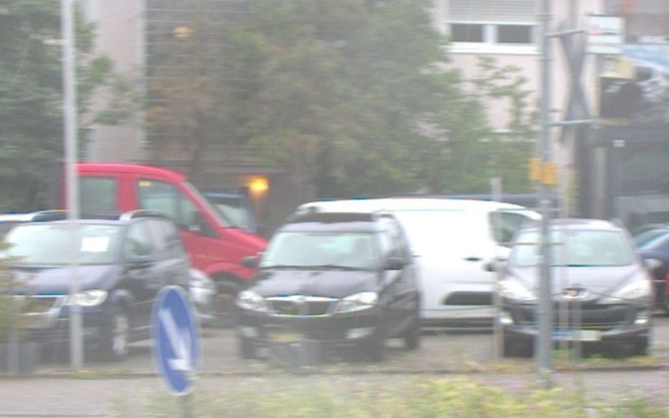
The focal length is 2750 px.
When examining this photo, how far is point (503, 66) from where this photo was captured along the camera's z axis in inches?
2015

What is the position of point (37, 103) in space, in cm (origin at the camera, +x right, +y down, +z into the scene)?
(-452, -159, 4164)

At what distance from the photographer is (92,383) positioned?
26441 mm

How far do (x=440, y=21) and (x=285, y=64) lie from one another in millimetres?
3042

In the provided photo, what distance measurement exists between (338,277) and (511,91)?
1845 cm

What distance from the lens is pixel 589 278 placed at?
30.2 m

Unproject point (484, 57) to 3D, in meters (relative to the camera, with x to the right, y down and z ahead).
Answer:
(2.77, -2.78, 51.09)

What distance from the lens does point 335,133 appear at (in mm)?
46071

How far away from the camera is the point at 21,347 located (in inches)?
1091

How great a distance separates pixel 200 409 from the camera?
49.1 feet

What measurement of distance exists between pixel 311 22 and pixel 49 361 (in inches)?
771

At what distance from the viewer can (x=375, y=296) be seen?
29.6 m

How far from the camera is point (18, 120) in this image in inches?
1652

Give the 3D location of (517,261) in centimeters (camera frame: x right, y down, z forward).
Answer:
(196, 56, 2959)

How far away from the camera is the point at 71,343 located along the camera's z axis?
95.5 ft
